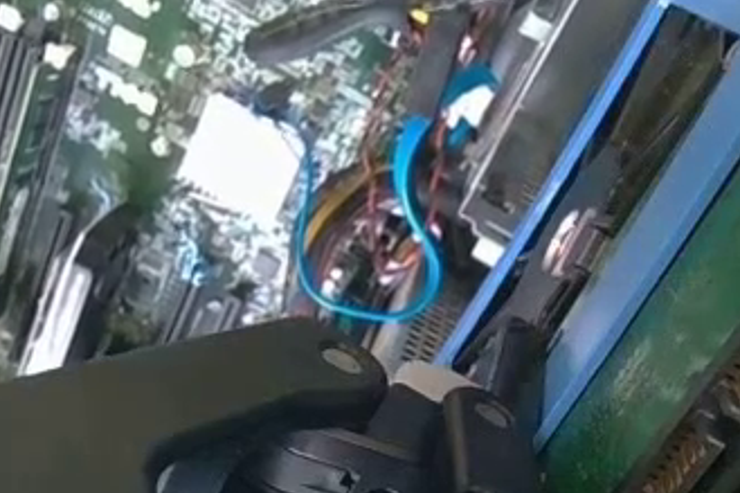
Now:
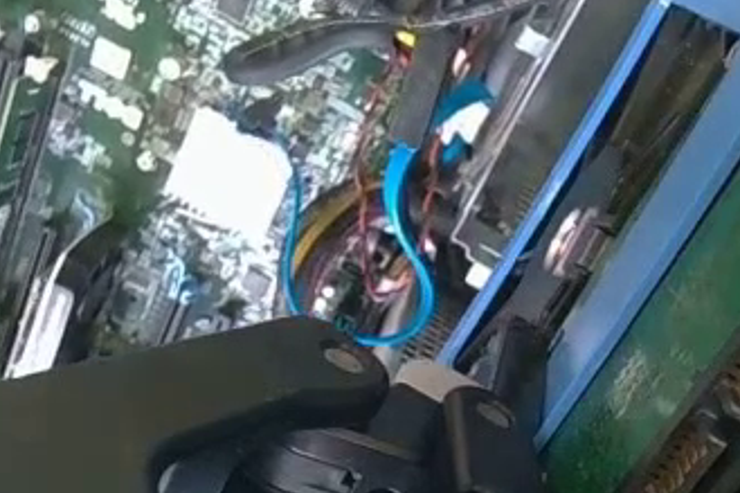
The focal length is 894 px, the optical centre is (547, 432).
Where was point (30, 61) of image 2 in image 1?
[49, 48]
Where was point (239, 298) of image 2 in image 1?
[249, 280]
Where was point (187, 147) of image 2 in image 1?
[200, 133]
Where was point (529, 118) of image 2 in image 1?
[531, 103]
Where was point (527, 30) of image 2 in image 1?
[530, 16]
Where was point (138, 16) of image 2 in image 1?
[153, 5]
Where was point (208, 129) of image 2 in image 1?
[220, 114]
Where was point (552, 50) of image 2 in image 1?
[553, 36]
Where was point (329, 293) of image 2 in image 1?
[337, 275]
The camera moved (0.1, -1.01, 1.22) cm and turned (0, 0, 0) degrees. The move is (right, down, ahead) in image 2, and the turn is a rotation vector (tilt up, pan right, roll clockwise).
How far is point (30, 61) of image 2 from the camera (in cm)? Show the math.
Match in image 1: (49, 48)
Lens distortion: too large to triangulate
Depth by eye ≈ 34.3 cm
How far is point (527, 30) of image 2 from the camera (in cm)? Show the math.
Match in image 1: (530, 16)
Lens distortion: small
Corrected for the turn = (530, 16) rotated by (0, 0, 0) degrees = (530, 16)
Shift in y = 16 − 30 = -14 px
Pixels from centre = 16 − 432 = -416 px
Depth = (focal length × move down − pixels from centre × move ahead) / shift = (894 × (-1.01) − (-416) × 1.22) / (-14) = (-902.94 − (-507.52)) / (-14) = -395.42 / (-14) = 28.2 cm
